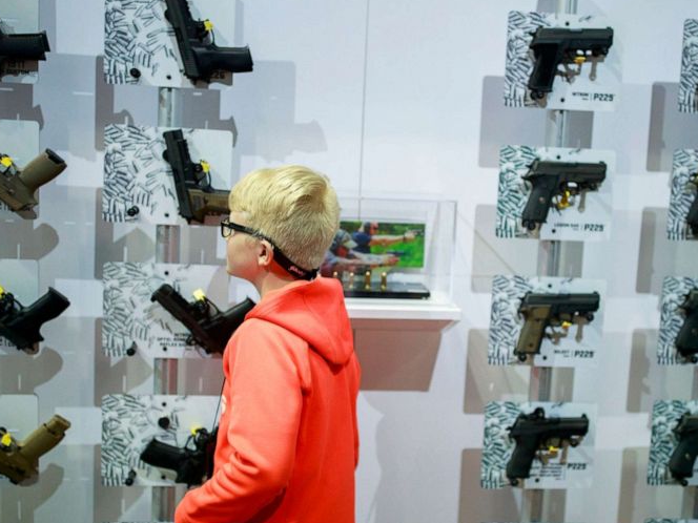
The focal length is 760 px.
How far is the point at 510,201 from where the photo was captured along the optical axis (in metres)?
2.45

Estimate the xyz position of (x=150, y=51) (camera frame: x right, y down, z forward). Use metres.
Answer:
(-0.60, -0.64, 2.38)

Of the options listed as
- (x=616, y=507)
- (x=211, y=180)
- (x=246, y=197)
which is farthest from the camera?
(x=616, y=507)

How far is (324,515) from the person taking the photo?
71.6 inches

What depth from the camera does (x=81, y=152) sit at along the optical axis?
2.60 metres

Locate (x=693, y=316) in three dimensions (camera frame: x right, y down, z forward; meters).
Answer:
(1.15, 0.18, 2.50)

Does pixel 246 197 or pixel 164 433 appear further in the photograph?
pixel 164 433

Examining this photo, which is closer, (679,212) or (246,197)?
(246,197)

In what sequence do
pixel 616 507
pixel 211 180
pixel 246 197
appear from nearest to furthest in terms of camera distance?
1. pixel 246 197
2. pixel 211 180
3. pixel 616 507

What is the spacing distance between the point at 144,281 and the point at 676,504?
2122 mm

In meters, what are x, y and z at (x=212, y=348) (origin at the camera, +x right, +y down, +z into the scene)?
(-0.43, 0.28, 2.44)

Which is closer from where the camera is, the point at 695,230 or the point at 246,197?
the point at 246,197

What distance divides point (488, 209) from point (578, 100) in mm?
490

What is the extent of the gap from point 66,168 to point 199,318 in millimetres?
702

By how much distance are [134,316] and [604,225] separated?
155 cm

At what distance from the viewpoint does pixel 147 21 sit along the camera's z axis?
236cm

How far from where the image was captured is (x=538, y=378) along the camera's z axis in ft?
8.64

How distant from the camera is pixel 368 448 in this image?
109 inches

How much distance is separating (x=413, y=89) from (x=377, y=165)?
0.94 feet

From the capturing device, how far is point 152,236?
2.65 metres

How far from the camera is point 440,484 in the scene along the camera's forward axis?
2809 millimetres

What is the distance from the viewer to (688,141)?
107 inches

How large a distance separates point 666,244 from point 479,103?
88 centimetres
